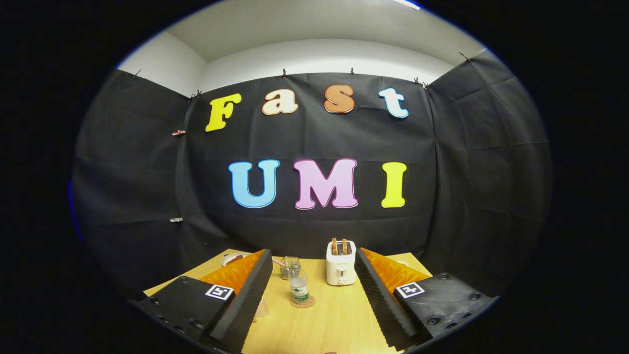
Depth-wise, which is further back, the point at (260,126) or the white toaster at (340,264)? the point at (260,126)
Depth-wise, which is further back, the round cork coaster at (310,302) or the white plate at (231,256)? the white plate
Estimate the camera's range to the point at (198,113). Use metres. 0.986m
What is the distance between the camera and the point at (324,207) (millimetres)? 861mm
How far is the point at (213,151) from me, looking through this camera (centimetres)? 93.1cm
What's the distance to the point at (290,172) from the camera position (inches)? 35.0in
